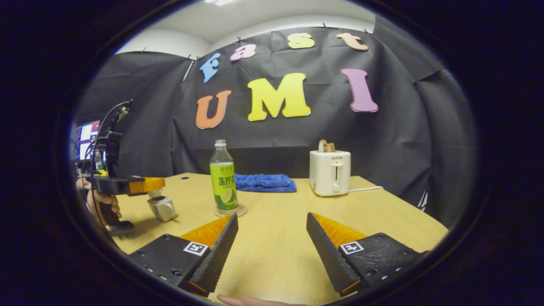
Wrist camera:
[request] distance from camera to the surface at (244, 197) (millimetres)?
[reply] The surface at (244, 197) sits about 467 mm away.
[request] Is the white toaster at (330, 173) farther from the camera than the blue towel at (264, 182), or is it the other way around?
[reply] The blue towel is further.
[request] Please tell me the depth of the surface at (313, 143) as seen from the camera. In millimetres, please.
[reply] Estimated at 653 mm.
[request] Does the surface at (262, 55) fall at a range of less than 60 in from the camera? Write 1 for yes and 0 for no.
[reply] 1
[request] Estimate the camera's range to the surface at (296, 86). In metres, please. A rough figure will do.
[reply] Looks like 0.67 m.
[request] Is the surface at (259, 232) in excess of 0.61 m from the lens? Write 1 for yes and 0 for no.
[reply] 0
